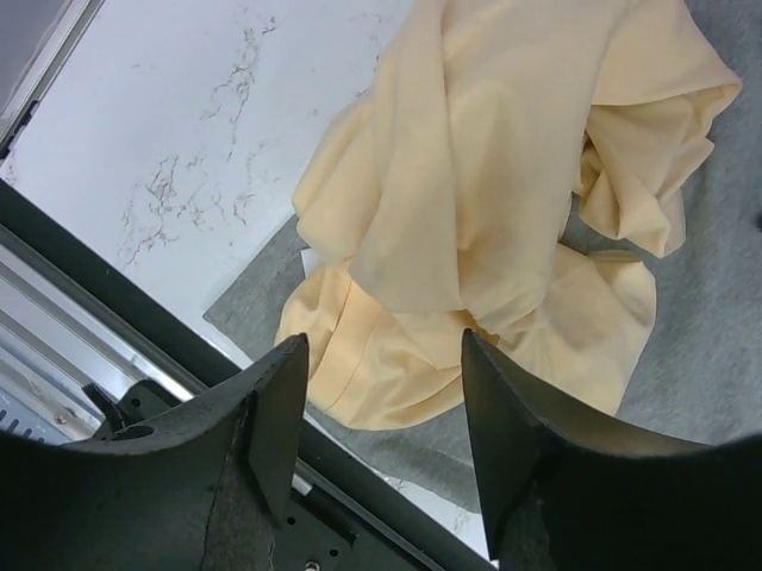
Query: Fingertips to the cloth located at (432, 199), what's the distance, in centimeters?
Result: 7.2
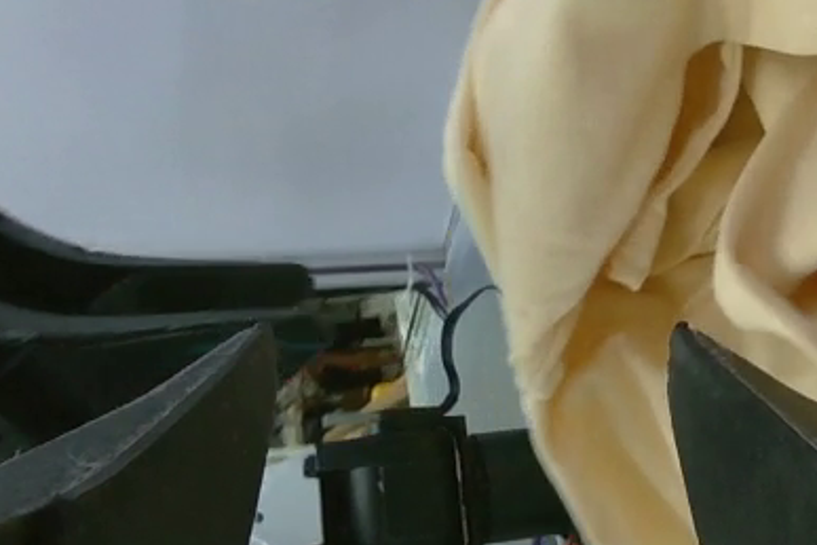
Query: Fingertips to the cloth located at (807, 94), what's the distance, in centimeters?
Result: 10.9
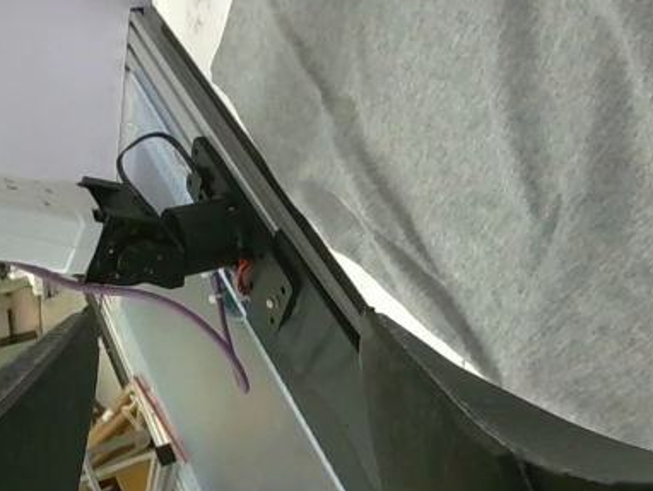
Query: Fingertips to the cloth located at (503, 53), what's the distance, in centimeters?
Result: 23.6
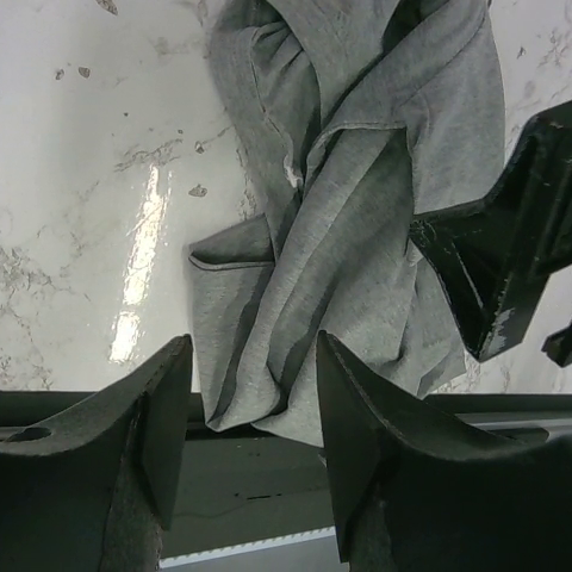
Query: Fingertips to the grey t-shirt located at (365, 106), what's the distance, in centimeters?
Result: 17.4
